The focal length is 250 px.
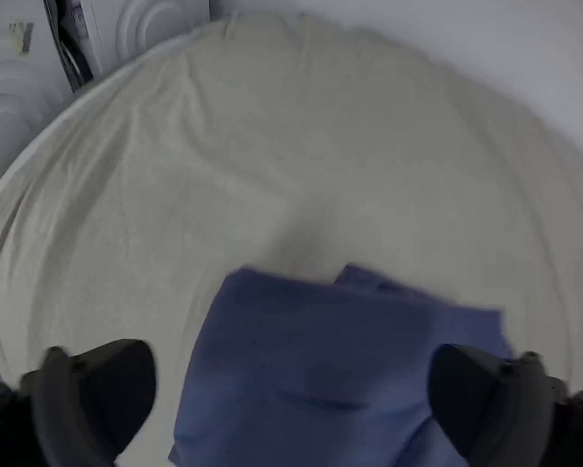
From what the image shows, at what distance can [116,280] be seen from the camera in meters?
0.21

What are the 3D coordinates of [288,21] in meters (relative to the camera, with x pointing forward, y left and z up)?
(0.614, 0.014, 0.659)

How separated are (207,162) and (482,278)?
13.48 inches

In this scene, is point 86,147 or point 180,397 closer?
point 180,397

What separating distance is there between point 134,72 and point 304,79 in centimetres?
36.5

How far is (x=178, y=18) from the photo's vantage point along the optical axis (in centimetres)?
65.1

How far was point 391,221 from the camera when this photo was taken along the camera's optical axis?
0.853 ft

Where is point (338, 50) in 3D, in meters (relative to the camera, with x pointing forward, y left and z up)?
(0.498, -0.112, 0.433)

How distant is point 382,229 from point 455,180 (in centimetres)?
15.4

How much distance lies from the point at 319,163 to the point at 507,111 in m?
0.66

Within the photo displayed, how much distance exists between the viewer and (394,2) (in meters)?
0.59

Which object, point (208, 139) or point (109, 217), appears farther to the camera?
point (208, 139)

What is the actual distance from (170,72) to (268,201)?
0.38 m

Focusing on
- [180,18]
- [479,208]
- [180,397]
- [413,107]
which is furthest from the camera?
[180,18]

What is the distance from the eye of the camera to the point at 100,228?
0.23 meters

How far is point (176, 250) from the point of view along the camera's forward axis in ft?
0.74

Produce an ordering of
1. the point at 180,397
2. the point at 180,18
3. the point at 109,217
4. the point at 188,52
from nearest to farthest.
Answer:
the point at 180,397 → the point at 109,217 → the point at 188,52 → the point at 180,18

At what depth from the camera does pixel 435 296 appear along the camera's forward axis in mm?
222

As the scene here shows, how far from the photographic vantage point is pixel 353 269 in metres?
0.23

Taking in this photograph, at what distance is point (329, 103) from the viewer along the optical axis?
358 millimetres

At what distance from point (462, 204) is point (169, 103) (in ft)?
1.48

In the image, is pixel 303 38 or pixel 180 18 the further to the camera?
pixel 180 18

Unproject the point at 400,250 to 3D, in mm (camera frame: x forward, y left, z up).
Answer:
(244, -111, -18)
